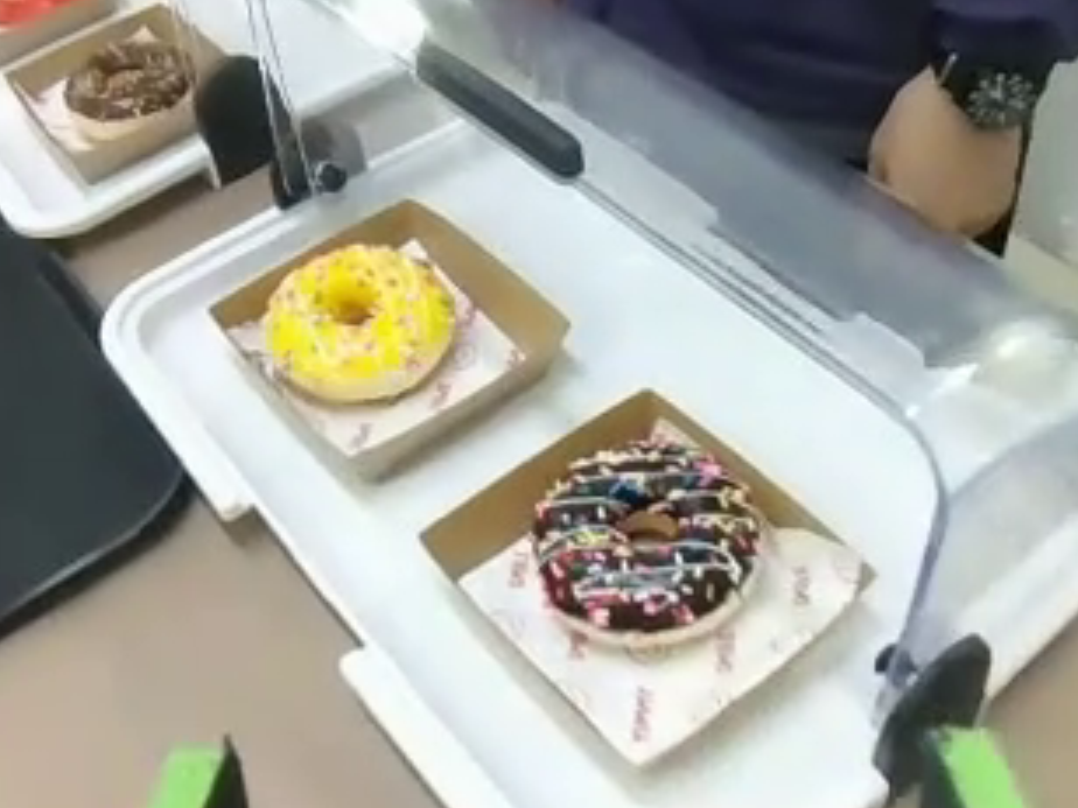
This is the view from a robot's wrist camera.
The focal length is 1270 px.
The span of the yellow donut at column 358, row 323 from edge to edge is 9 cm.
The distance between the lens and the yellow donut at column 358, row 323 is 64 cm.
